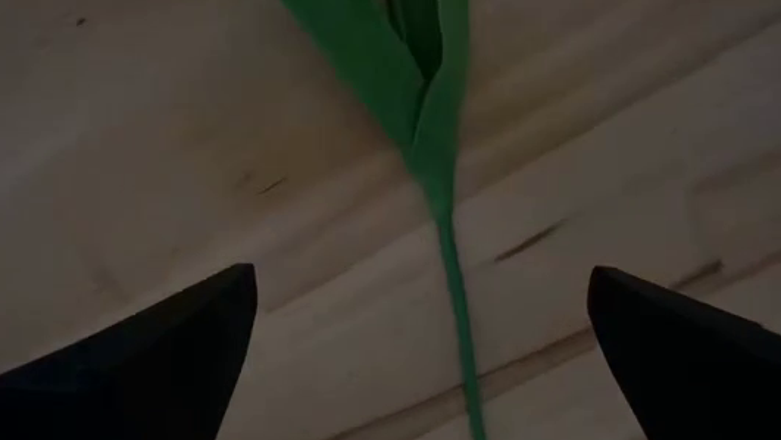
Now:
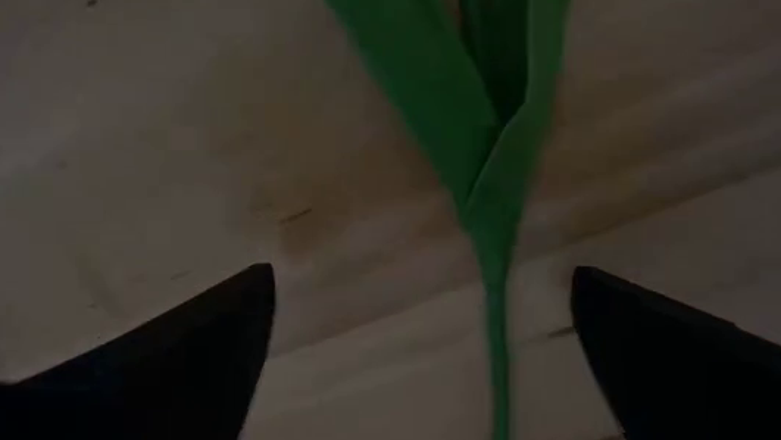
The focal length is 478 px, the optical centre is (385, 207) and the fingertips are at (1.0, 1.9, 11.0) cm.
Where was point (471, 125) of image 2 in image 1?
[406, 90]
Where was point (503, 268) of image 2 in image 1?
[448, 205]
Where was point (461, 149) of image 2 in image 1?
[400, 110]
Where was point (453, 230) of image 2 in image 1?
[403, 181]
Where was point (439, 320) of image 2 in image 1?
[401, 259]
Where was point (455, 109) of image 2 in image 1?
[392, 79]
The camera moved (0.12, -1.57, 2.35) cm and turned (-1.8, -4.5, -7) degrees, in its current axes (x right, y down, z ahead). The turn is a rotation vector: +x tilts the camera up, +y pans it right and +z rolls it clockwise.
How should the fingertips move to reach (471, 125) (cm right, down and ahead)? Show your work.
Match in image 1: (406, 90)
Lens distortion: small
Without the rotation = (406, 90) rotated by (1.8, 4.5, 7) degrees = (459, 79)
Shift in y = 79 − 125 = -46 px
Pixels from centre = 79 − 207 = -128 px
Depth = (focal length × move down − pixels from centre × move ahead) ÷ shift = (478 × (-1.57) − (-128) × 2.35) ÷ (-46) = (-750.46 − (-300.8)) ÷ (-46) = -449.66 ÷ (-46) = 9.8 cm
Right of the camera = (x − centre x) × depth ÷ focal length = (471 − 385) × 9.8 ÷ 478 = 1.8 cm
Down from the camera = (y − centre y) × depth ÷ focal length = (125 − 207) × 9.8 ÷ 478 = -1.7 cm
From the fingertips = (right, down, depth) − fingertips = (1.8, -1.7, 9.8) − (1.0, 1.9, 11.0) = (0.8, -3.6, -1.2) cm
Is that point where the fingertips would close? no
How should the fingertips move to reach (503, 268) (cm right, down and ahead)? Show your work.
Match in image 1: (448, 205)
Lens distortion: small
Without the rotation = (448, 205) rotated by (1.8, 4.5, 7) degrees = (487, 200)
Shift in y = 200 − 268 = -68 px
Pixels from centre = 200 − 207 = -7 px
Depth = (focal length × move down − pixels from centre × move ahead) ÷ shift = (478 × (-1.57) − (-7) × 2.35) ÷ (-68) = (-750.46 − (-16.45)) ÷ (-68) = -734.01 ÷ (-68) = 10.8 cm
Right of the camera = (x − centre x) × depth ÷ focal length = (503 − 385) × 10.8 ÷ 478 = 2.7 cm
Down from the camera = (y − centre y) × depth ÷ focal length = (268 − 207) × 10.8 ÷ 478 = 1.4 cm
From the fingertips = (right, down, depth) − fingertips = (2.7, 1.4, 10.8) − (1.0, 1.9, 11.0) = (1.7, -0.5, -0.2) cm
Is that point where the fingertips would close? yes
